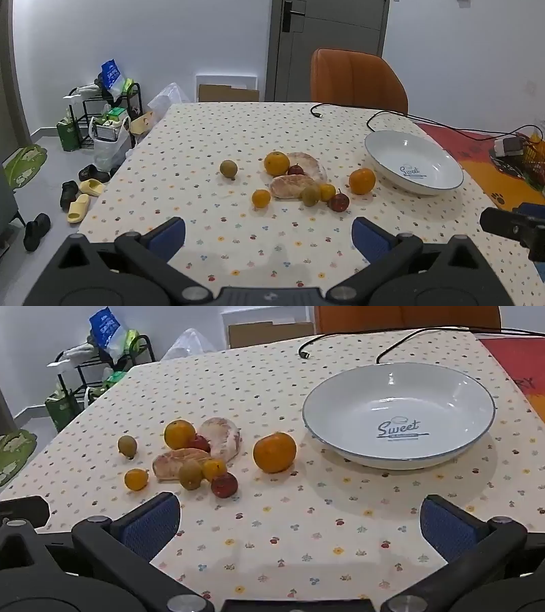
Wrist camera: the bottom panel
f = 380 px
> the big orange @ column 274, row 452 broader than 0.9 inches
Yep.
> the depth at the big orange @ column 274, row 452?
Around 14 inches.
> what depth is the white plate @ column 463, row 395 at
Around 16 inches.
